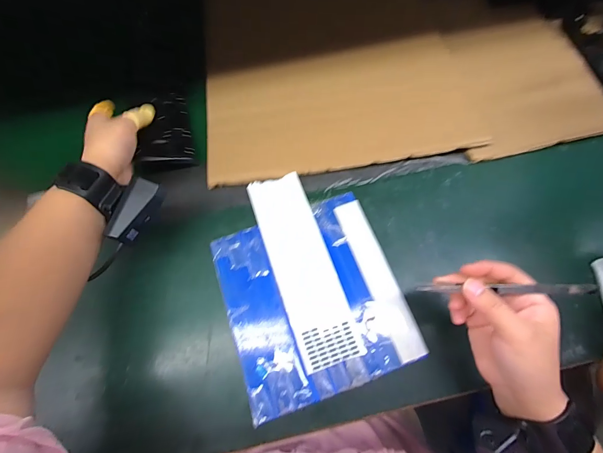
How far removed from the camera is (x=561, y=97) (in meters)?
0.437

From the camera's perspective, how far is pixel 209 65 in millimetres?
488

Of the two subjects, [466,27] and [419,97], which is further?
[466,27]

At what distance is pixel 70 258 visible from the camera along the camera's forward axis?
0.872ft

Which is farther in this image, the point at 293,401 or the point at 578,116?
the point at 578,116

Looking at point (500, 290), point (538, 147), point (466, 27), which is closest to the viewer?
point (500, 290)

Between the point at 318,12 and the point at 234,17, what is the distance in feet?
0.475

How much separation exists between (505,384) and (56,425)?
422mm

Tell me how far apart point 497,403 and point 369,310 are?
0.446 feet

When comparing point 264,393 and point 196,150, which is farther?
point 196,150

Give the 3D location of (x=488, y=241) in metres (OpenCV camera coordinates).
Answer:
(0.227, 0.018, 0.372)

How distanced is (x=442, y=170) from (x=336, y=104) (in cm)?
17.8

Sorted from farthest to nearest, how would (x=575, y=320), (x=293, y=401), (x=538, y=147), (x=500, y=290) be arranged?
(x=538, y=147)
(x=575, y=320)
(x=293, y=401)
(x=500, y=290)

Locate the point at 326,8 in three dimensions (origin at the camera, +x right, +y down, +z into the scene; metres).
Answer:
(0.044, -0.376, 0.529)

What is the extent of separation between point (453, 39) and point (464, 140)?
0.206 meters

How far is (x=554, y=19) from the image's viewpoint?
52.6 cm

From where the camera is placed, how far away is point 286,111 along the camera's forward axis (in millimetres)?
454

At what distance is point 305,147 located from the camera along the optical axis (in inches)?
16.54

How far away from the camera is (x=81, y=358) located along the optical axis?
0.326 meters

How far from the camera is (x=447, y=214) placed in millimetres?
390

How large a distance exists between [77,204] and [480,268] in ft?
1.197

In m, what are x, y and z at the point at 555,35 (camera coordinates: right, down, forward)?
(0.418, -0.313, 0.503)

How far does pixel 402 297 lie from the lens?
0.344m
